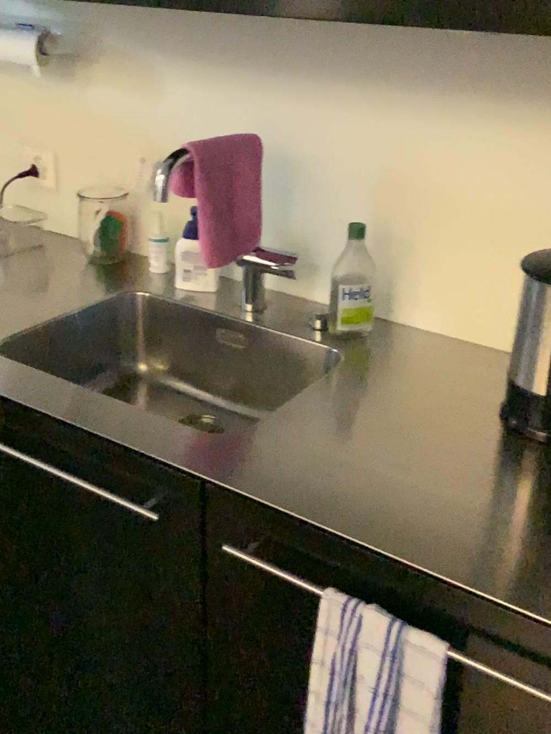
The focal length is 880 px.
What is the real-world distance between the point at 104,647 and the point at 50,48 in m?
1.21

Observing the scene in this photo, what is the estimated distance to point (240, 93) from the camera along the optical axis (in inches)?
63.3

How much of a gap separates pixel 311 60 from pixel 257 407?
62 centimetres

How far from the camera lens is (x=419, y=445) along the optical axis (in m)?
1.22

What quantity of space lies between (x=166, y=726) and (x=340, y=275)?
762 millimetres

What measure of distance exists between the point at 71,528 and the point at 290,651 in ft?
1.27

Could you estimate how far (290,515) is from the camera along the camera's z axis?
1.07 meters

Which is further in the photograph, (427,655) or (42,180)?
(42,180)

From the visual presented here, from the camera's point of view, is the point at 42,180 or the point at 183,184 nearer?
the point at 183,184

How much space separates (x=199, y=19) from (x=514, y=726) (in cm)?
127

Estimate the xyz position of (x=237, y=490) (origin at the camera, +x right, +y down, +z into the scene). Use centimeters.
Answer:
(-5, 15, 110)

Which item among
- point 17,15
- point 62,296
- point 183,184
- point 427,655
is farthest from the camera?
point 17,15

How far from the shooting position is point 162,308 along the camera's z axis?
170 centimetres

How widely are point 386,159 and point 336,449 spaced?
1.84 ft

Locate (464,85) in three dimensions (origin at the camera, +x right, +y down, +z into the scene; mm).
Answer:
(300, -447, 1366)

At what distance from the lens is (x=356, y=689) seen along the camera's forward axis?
1.04m

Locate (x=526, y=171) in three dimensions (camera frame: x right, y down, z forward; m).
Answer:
(0.40, -0.31, 1.36)

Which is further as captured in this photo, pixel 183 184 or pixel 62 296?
pixel 62 296

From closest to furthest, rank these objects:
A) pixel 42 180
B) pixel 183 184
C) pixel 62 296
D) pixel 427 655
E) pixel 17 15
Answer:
pixel 427 655, pixel 183 184, pixel 62 296, pixel 17 15, pixel 42 180

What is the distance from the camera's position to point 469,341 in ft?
5.03

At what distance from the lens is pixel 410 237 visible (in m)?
1.52

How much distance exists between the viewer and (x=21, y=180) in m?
2.02

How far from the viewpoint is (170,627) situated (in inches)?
50.4
